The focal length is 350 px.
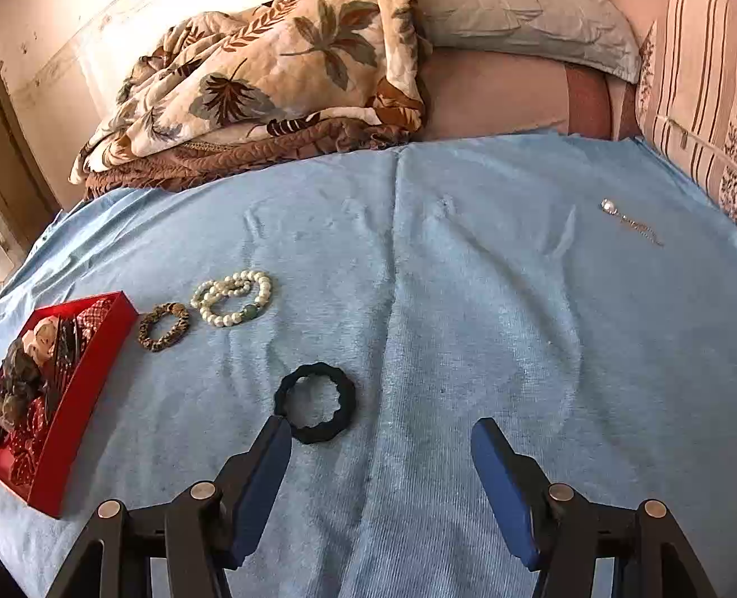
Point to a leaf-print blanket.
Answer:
[274,56]

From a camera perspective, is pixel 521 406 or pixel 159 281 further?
pixel 159 281

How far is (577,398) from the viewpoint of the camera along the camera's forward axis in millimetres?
177

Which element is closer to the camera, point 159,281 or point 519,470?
point 519,470

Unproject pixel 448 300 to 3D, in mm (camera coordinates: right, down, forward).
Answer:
(61, 0, 258)

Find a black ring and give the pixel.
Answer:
[316, 402]

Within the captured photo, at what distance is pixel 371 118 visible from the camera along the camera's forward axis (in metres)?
0.487

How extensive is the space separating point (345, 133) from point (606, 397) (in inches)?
19.58

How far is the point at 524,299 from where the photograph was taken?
0.242 m

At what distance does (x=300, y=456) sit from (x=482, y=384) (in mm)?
120

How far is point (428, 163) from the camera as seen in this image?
432mm

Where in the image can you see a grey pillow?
[521,6]

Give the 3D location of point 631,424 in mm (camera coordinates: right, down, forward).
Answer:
(161, 73, 155)

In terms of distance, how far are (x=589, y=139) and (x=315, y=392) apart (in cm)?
57.8

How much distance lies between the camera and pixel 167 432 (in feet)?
0.692

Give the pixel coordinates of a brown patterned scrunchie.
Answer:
(163,326)

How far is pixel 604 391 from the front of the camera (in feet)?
0.574

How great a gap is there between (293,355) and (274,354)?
0.052ft

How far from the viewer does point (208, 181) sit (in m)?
0.557

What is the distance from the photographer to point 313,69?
424mm

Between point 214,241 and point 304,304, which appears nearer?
point 304,304
